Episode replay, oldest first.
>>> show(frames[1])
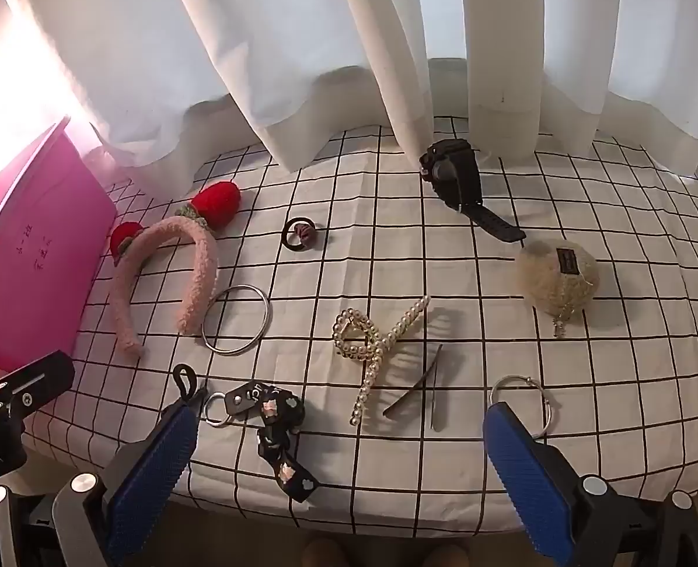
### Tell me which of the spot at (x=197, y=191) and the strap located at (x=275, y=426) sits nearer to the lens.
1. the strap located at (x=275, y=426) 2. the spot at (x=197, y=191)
1

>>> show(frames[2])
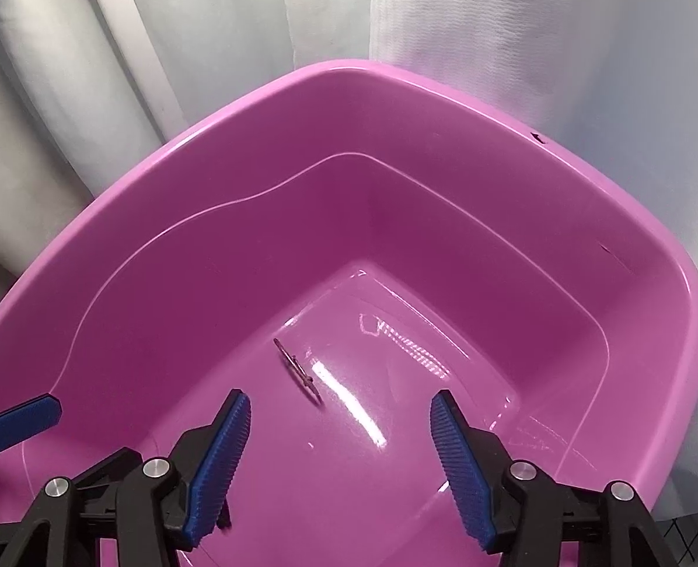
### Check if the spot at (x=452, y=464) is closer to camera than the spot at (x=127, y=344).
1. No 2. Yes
2

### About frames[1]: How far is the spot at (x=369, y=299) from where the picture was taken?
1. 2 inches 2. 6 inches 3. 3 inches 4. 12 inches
4

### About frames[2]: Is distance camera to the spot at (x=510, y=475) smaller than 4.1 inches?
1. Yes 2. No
1

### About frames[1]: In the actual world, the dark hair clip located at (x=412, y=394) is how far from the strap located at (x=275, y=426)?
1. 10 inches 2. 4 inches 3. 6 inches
2

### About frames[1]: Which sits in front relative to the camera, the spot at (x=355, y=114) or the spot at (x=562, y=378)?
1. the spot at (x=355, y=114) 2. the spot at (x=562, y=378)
2

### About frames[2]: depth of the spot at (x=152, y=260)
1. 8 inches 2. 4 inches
1

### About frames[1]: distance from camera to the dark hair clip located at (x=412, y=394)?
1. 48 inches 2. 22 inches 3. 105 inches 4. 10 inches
4

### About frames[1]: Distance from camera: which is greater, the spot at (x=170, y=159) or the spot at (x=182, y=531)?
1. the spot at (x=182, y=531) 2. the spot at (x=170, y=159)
1

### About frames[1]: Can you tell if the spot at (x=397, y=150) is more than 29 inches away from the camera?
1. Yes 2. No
2

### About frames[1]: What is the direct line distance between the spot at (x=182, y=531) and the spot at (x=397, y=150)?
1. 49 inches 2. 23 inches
1

